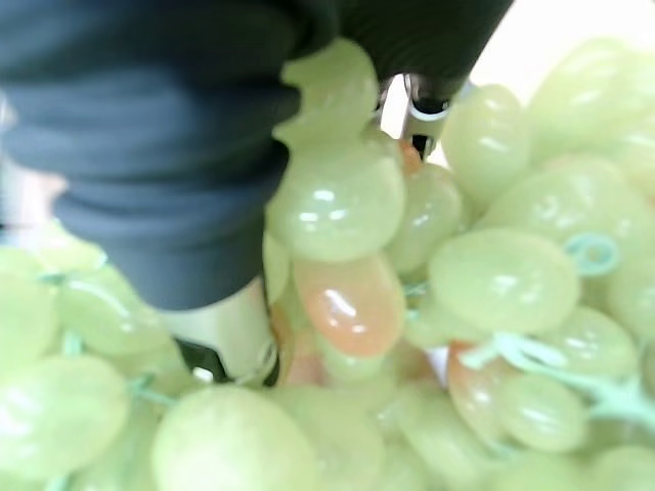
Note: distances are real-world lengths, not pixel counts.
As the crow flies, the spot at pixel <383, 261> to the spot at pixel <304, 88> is 4.4cm.
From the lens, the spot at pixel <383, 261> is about 8.3cm away.
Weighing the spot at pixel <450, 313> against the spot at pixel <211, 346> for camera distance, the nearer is the spot at pixel <211, 346>.
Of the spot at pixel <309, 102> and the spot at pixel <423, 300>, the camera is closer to the spot at pixel <309, 102>.
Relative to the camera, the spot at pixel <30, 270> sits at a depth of 8.4cm.
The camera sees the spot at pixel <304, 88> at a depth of 6.9cm.
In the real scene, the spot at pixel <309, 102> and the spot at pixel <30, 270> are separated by 8.2cm, point to point.
